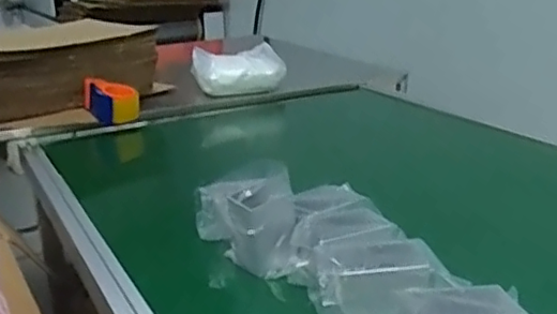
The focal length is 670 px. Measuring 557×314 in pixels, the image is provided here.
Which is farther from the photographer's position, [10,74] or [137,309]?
[10,74]

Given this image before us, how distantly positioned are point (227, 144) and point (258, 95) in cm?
15.1

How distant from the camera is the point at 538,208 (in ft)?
5.780

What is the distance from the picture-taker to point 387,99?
1.842m

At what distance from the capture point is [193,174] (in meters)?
1.771

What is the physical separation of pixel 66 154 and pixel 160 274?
58.5 centimetres

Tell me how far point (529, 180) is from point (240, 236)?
1134mm

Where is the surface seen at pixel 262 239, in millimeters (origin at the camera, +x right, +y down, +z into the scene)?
(-20, 107, 868)

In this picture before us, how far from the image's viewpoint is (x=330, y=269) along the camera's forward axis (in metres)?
0.776

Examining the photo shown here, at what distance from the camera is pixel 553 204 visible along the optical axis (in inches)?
68.85

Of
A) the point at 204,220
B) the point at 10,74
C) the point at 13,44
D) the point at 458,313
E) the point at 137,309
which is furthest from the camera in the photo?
the point at 13,44

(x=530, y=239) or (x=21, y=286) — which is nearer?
(x=21, y=286)

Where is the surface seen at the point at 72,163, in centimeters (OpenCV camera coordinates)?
(-48.3, 1.5, 156.6)

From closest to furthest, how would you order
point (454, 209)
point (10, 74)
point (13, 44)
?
point (10, 74), point (13, 44), point (454, 209)

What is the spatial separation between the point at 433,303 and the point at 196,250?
4.419 feet

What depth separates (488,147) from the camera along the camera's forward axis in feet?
5.932

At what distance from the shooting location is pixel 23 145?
4.789ft

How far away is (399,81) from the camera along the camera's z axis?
1947 millimetres

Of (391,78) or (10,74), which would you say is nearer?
(10,74)

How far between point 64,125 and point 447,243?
40.64 inches

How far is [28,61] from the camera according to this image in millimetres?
1460

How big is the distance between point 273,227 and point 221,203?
0.106 m

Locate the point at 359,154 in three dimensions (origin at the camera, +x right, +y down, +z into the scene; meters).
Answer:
(0.221, -0.006, 1.845)
